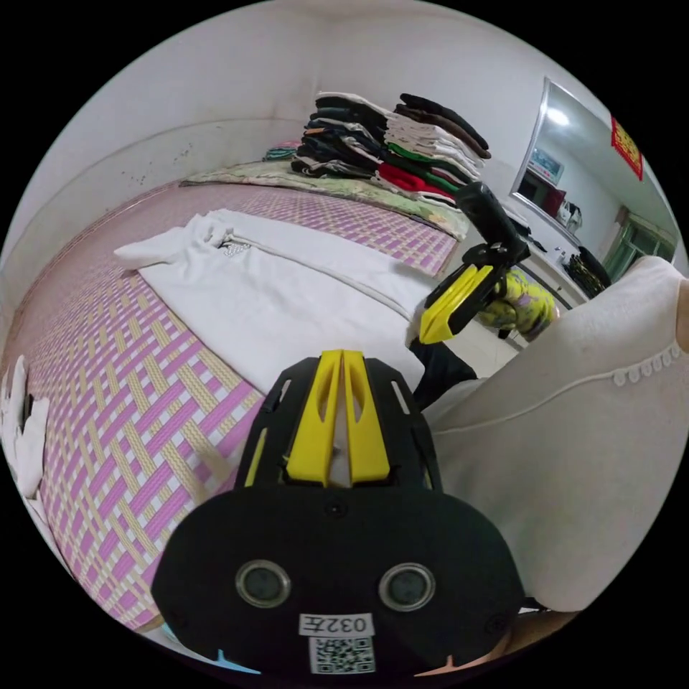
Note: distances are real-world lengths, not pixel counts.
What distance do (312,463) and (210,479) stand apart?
12.6 cm

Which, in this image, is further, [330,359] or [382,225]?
[382,225]

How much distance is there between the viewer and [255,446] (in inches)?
2.64

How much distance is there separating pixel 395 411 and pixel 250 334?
17.5cm

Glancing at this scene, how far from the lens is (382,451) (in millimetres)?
68

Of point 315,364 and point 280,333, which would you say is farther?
point 280,333

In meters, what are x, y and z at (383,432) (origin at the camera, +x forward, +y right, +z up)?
(0.075, 0.014, -0.031)

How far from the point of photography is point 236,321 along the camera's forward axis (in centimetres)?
20.5

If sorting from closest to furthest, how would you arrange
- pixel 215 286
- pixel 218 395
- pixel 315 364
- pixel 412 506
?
pixel 412 506 < pixel 315 364 < pixel 218 395 < pixel 215 286

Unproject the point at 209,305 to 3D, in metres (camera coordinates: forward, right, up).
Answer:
(0.212, -0.173, 0.058)

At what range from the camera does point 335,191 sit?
2.081 feet

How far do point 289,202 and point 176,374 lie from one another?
0.635 metres

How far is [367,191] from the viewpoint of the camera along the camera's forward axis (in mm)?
612

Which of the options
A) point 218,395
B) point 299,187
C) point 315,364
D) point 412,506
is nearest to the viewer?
point 412,506

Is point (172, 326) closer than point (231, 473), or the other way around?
point (231, 473)

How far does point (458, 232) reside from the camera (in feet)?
1.822

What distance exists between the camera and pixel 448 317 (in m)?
0.165

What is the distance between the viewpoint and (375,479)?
6.0 cm

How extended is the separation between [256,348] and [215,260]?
21.0 centimetres

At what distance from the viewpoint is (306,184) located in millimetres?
667

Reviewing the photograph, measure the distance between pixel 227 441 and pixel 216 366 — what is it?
2.98 inches

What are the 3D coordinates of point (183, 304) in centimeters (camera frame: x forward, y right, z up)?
(20.6, -21.5, 6.2)

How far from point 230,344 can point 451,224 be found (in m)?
0.751
